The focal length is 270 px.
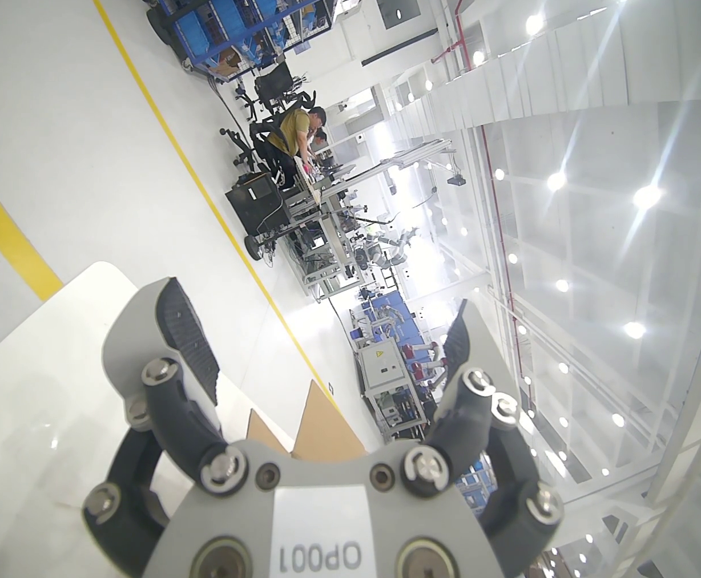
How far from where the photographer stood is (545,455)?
6265mm

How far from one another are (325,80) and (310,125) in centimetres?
309.3

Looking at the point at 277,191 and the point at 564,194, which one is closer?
the point at 277,191

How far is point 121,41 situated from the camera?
1591 mm

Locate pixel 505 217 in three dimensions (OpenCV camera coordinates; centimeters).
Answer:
(294.6, -136.5, 529.8)

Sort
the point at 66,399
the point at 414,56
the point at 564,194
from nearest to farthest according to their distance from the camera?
the point at 66,399
the point at 564,194
the point at 414,56

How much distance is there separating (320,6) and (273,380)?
13.104ft

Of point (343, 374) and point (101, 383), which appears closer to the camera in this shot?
point (101, 383)

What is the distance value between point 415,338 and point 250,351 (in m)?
4.494

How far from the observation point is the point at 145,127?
1588mm

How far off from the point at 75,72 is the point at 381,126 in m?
6.123

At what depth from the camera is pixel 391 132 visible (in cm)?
632.7

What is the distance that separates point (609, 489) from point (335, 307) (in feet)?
20.369

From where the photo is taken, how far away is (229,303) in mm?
1861

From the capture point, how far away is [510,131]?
4.251 m

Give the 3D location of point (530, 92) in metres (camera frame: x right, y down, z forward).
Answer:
(1.930, -2.089, 2.860)

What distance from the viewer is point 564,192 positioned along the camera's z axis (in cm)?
382.5

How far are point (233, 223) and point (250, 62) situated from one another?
242.4 centimetres

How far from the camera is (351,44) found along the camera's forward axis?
4936 millimetres

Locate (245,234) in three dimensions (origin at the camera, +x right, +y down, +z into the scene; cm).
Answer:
(-102.0, -52.6, 258.0)

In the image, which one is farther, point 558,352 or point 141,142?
point 558,352

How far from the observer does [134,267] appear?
1.156m

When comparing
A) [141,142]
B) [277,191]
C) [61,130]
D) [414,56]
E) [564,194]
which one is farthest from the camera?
[414,56]
